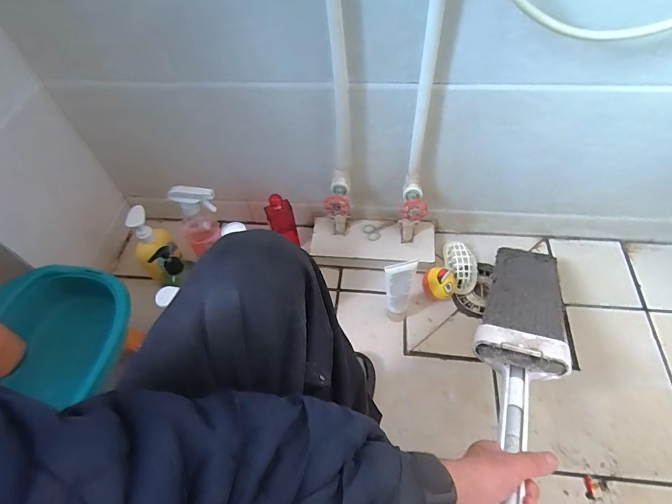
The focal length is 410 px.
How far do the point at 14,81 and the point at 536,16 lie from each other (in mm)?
753

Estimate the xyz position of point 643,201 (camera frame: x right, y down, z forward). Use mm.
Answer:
(603, -100, 777)

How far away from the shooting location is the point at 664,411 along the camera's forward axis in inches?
26.11

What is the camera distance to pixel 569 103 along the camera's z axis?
0.618 m

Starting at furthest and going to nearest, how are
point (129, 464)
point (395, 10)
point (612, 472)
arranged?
1. point (612, 472)
2. point (395, 10)
3. point (129, 464)

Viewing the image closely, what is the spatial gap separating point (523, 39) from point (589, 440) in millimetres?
631

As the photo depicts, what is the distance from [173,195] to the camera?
0.729 meters

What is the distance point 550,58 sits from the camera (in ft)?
1.845

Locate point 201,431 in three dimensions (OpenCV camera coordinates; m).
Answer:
(-0.087, 0.116, 0.271)

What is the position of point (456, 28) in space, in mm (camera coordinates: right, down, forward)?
(169, -315, 561)

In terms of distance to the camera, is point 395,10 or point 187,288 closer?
point 187,288

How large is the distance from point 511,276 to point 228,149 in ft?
1.918

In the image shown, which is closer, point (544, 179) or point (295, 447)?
point (295, 447)

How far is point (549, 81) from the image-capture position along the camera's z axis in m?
0.584

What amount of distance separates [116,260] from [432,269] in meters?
0.682

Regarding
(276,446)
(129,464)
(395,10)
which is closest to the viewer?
(129,464)

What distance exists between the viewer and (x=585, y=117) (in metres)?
0.640

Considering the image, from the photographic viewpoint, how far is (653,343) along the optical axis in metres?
0.727

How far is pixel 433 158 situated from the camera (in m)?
0.753

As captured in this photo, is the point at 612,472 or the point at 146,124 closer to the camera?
the point at 612,472

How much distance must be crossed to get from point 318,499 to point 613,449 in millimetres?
590

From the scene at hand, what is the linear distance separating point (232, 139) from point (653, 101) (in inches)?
27.67

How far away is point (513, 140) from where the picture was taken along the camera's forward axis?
695mm
